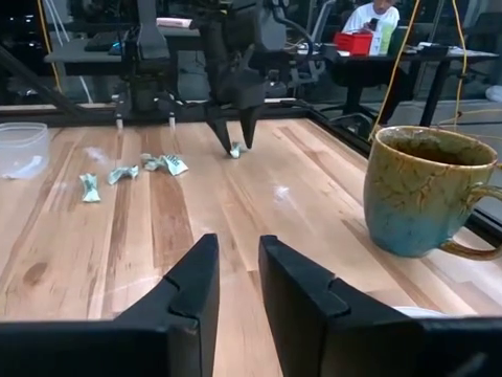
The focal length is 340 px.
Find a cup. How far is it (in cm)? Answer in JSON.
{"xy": [431, 165], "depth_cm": 27.9}
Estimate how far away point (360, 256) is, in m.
0.345
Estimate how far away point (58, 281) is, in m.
0.308
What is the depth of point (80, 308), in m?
0.281
